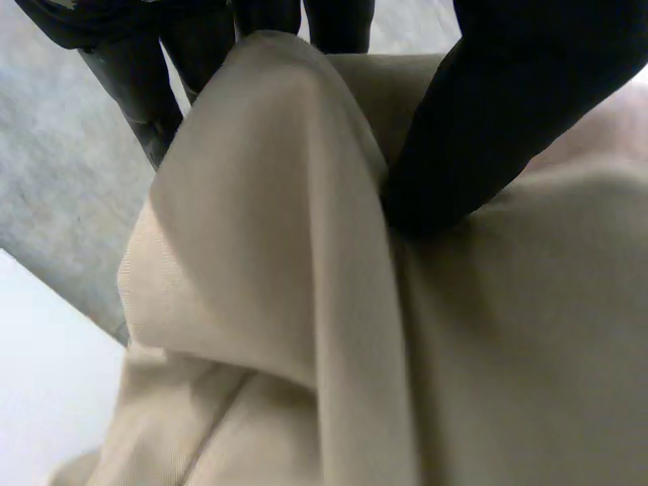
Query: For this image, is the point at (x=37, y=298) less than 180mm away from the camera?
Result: Nope
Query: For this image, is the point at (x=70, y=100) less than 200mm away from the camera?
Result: Nope
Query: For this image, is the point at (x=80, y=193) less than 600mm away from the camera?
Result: Yep
